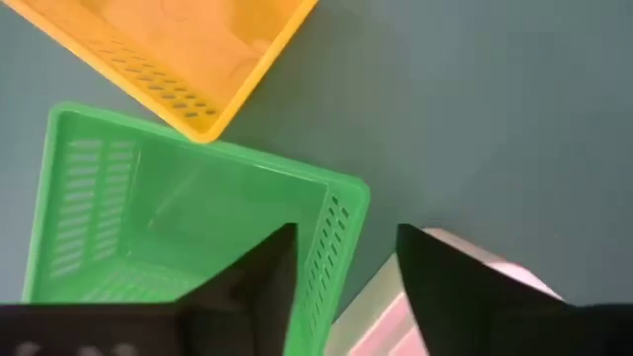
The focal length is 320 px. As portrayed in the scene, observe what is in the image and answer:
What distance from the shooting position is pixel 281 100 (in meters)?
0.21

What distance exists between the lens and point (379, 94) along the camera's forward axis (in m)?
0.21

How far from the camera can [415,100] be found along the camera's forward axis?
21.3 cm

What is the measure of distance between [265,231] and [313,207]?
38 millimetres

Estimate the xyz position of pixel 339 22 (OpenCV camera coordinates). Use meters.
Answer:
(0.013, -0.101, 0.204)

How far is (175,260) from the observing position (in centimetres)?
22.6

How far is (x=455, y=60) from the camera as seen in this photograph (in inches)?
8.24

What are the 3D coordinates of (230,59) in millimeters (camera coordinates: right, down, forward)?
(-56, -77, 202)

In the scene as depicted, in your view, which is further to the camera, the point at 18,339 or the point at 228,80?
the point at 228,80

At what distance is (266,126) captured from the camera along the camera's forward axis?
213 millimetres

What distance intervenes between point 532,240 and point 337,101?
17.3 cm

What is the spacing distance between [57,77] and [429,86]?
0.793 feet

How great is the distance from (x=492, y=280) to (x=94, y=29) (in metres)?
0.22

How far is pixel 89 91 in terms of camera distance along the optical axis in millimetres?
206

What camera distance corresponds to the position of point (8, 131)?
0.21m
